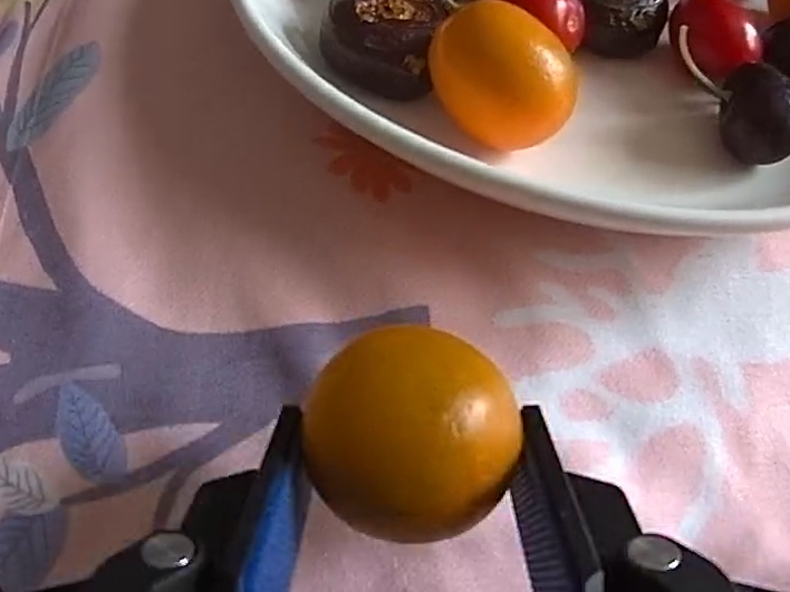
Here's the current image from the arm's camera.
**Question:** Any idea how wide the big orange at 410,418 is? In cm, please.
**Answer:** I'd put it at 3.4 centimetres.

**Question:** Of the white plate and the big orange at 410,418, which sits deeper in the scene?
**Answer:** Probably the white plate.

